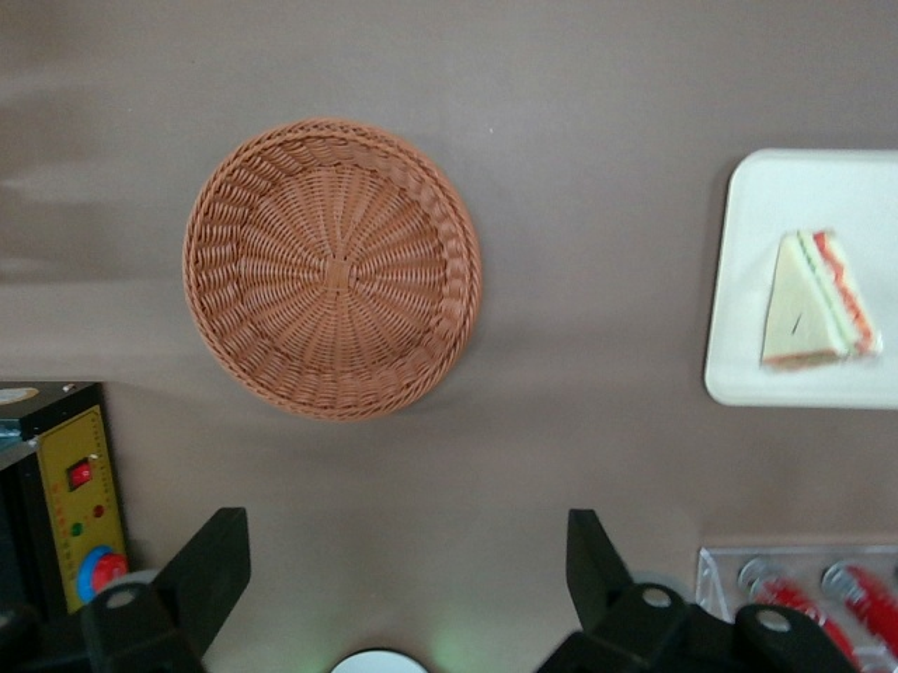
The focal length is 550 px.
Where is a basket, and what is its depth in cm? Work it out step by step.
Location: (331, 253)
Opposite edges: (332, 119), (332, 419)
Size in pixels = 419 - 119 = 300 px
True size ≈ 29.0 cm
Distance from the camera = focal length × true size / size in pixels = 550 × 29.0 / 300 = 53.2 cm
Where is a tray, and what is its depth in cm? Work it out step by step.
Location: (783, 189)
Opposite edges: (801, 150), (801, 405)
Size in pixels = 405 - 150 = 255 px
True size ≈ 27.1 cm
Distance from the camera = focal length × true size / size in pixels = 550 × 27.1 / 255 = 58.5 cm
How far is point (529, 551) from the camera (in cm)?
65.5
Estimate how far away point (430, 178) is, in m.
0.504
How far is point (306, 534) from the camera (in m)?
0.656
